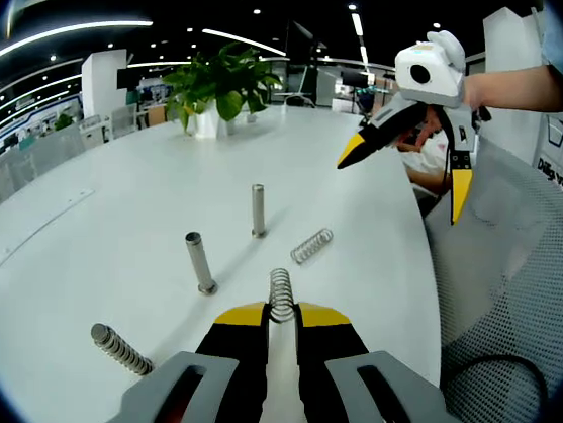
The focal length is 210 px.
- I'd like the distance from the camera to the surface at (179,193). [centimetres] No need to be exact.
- 31 centimetres
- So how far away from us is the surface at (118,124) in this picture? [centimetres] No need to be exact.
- 208 centimetres
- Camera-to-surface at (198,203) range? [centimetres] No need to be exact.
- 29 centimetres
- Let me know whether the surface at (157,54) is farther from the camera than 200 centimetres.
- yes
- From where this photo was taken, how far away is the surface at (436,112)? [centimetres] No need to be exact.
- 19 centimetres
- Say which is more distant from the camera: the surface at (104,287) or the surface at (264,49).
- the surface at (264,49)
